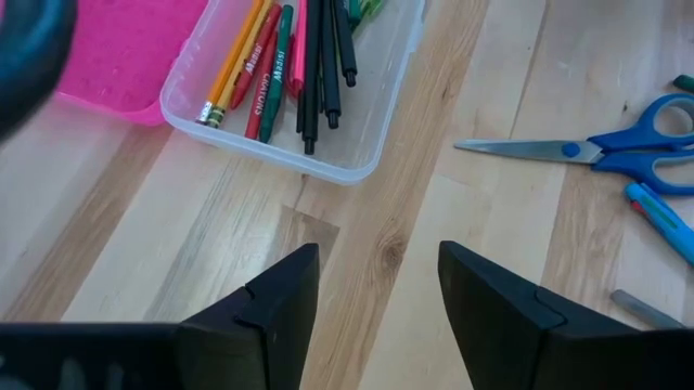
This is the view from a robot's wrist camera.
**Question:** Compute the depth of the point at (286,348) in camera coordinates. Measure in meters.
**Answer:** roughly 0.072m

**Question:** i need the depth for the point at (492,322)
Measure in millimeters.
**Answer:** roughly 73mm

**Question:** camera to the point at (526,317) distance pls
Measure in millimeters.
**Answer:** roughly 62mm

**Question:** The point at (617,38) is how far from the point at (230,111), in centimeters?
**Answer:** roughly 30.6cm

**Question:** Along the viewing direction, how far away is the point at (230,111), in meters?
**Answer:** roughly 0.237m

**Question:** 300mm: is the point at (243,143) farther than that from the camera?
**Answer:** nope

